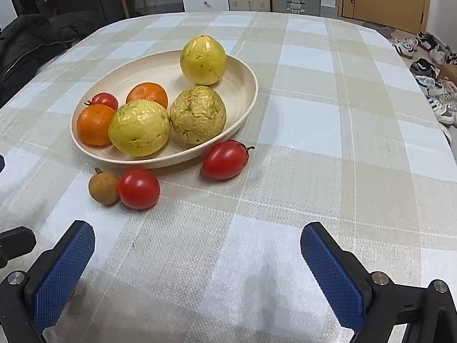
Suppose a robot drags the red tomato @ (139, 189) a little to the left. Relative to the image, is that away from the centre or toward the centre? away from the centre
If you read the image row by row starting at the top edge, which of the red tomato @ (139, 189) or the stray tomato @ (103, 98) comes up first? the stray tomato
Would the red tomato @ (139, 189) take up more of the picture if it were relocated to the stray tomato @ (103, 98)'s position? no
